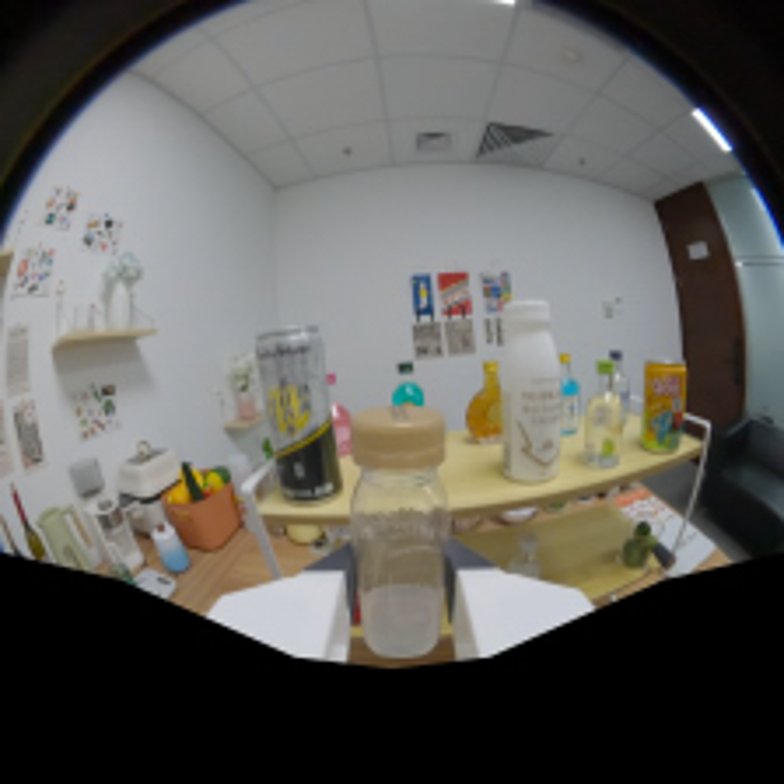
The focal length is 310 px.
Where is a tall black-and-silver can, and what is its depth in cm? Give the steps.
Pixel: (299, 418)
Endpoints: (268, 418), (331, 410)
Apparent span = sqrt((331 - 268)^2 + (418 - 410)^2) = 64 px
Real span ≈ 5.0 cm
Depth = focal length * real span / apparent span = 310 * 5.0 / 64 = 24.2 cm
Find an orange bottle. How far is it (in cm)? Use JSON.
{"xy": [484, 400], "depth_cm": 33.3}
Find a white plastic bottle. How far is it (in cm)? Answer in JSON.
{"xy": [530, 393], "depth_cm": 21.6}
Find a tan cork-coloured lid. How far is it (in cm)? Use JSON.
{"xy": [400, 439], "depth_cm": 9.3}
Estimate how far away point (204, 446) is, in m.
1.141
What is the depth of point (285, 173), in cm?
169.1
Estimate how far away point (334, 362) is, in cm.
207.0
